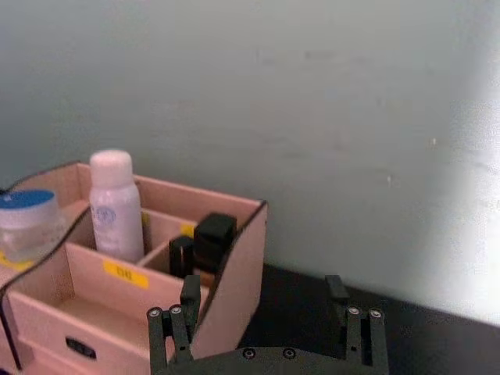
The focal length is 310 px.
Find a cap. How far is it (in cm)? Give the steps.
Location: (110, 164)
Opposite edges: (90, 170), (131, 166)
Span in the image = sqrt((131 - 90)^2 + (170 - 166)^2) = 41 px
Physical span ≈ 3.5 cm
Distance = focal length * physical span / span in the image = 310 * 3.5 / 41 = 26.5 cm
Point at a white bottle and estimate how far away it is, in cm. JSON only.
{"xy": [115, 201], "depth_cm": 27.5}
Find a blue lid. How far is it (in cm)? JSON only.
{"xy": [28, 198], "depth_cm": 30.4}
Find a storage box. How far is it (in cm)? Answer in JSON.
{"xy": [89, 298], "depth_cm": 30.7}
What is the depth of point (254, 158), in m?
0.42
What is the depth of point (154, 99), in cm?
44.6
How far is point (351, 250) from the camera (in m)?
0.42
